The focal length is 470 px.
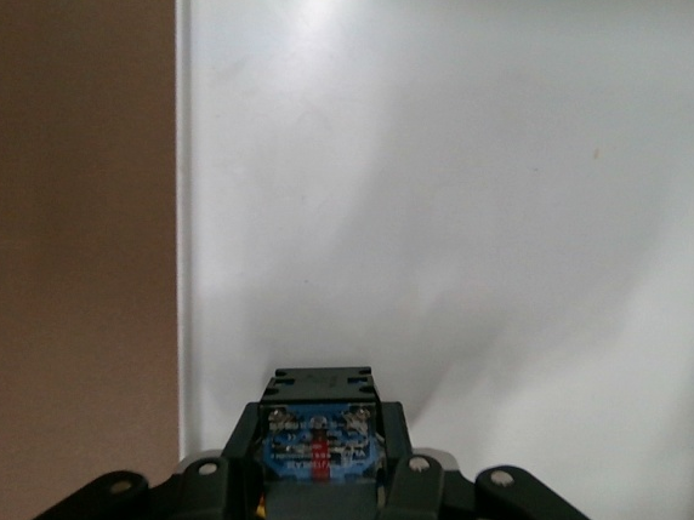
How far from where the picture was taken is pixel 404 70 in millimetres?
150

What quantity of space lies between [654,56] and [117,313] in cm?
25.4

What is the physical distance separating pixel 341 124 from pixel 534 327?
3.91 inches

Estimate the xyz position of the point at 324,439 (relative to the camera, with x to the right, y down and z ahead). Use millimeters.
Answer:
(-6, 50, 130)

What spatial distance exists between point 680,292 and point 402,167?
0.367 ft

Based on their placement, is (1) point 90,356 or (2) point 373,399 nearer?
(2) point 373,399

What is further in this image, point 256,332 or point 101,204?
point 101,204

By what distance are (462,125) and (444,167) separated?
15mm

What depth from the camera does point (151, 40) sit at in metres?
0.218

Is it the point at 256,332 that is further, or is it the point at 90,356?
the point at 90,356

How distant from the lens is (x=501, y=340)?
0.169 meters

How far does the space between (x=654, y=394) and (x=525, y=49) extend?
0.135 metres

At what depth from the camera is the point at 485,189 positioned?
15.9 cm

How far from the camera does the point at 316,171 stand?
156 mm

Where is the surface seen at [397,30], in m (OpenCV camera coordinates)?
(0.016, -0.073, 0.148)

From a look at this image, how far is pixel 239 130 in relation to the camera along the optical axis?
0.497ft

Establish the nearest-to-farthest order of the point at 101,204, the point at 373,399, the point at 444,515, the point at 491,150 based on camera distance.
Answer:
the point at 444,515 < the point at 373,399 < the point at 491,150 < the point at 101,204

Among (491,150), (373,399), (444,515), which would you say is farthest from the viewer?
(491,150)

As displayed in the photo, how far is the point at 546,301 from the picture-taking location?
167mm

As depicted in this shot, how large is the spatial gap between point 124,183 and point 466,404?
0.608ft

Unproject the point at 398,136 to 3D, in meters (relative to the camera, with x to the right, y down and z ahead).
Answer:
(0.017, -0.041, 0.155)

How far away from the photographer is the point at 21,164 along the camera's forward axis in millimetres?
225

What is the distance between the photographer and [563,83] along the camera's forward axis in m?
0.154
